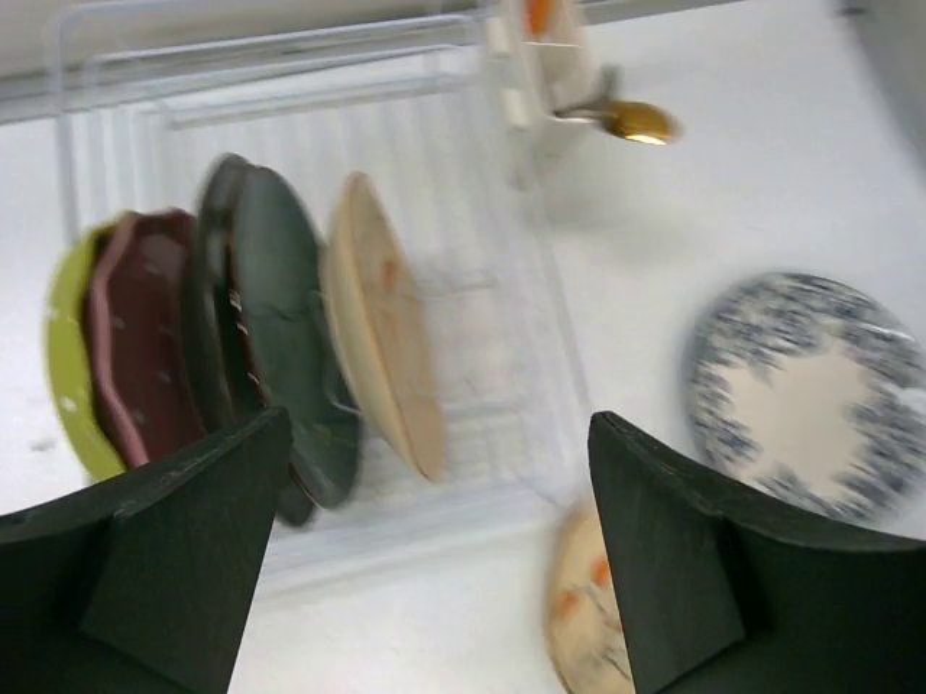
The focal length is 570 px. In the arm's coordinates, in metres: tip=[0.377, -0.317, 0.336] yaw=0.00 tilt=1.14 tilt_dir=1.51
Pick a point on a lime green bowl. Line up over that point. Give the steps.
Lime green bowl: at (65, 347)
Spot straight below the gripper: (412, 460)
Error right in the image ≈ -0.167 m
Error up in the image ≈ 0.049 m
Image right, in the arm's axes = (cos(yaw), sin(yaw)) = (cos(0.00), sin(0.00)) = (1.000, 0.000)
Image up, in the arm's axes = (-sin(yaw), cos(yaw)) = (0.000, 1.000)
Move = error right × image right + error up × image up = -0.167 × (1.000, 0.000) + 0.049 × (0.000, 1.000) = (-0.167, 0.049) m
Goal = tip + move = (0.377, -0.317) + (-0.167, 0.049) = (0.210, -0.268) m
Length of the move = √((-0.167)² + 0.049²) = 0.174 m
Lined up to begin with (within 0.02 m)? 0.174 ≥ 0.02, so no
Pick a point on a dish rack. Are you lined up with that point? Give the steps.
Dish rack: at (397, 101)
Spot straight below the gripper: (412, 460)
Error right in the image ≈ -0.016 m
Error up in the image ≈ 0.333 m
Image right, in the arm's axes = (cos(yaw), sin(yaw)) = (cos(0.00), sin(0.00)) = (1.000, 0.000)
Image up, in the arm's axes = (-sin(yaw), cos(yaw)) = (0.000, 1.000)
Move = error right × image right + error up × image up = -0.016 × (1.000, 0.000) + 0.333 × (0.000, 1.000) = (-0.016, 0.333) m
Goal = tip + move = (0.377, -0.317) + (-0.016, 0.333) = (0.361, 0.016) m
Length of the move = √((-0.016)² + 0.333²) = 0.333 m
Lined up (within 0.02 m)? 0.333 ≥ 0.02, so no
